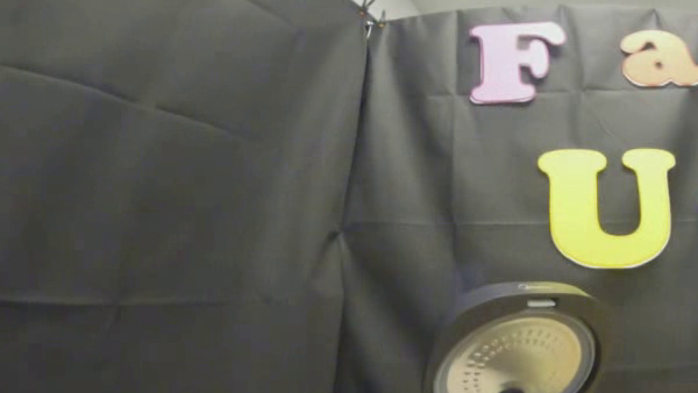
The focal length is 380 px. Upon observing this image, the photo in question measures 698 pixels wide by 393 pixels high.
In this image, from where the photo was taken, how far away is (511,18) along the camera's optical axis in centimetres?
109.1

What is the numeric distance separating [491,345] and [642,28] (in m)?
1.20

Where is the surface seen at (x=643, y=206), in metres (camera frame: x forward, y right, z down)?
(0.668, 0.681, 0.012)

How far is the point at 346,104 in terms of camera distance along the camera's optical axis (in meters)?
1.17

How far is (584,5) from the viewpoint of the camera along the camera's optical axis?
953 mm

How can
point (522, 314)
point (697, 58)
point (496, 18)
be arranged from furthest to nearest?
1. point (496, 18)
2. point (697, 58)
3. point (522, 314)

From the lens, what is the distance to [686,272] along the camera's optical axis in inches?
22.52

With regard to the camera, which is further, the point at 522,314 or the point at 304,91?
the point at 304,91

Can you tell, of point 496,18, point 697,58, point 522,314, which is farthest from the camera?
point 496,18

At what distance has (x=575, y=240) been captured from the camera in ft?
2.44

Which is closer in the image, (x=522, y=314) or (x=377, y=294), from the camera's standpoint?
(x=522, y=314)

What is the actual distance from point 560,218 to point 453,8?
9.583ft

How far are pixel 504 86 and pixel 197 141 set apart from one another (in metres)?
0.86

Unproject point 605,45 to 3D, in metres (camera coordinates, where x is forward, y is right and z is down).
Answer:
(0.862, 0.749, -0.565)

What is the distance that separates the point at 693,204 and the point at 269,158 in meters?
1.06

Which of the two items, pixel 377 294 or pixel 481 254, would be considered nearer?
pixel 481 254

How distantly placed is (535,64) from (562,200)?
51.5 cm

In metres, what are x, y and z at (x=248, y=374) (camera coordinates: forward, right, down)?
(0.728, -0.250, 0.439)

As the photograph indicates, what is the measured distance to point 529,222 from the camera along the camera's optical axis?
823 millimetres

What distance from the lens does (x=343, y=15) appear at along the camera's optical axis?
4.111 ft

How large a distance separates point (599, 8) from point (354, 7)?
0.92 meters

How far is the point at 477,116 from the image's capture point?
1.00 meters

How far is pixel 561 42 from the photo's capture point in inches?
37.11
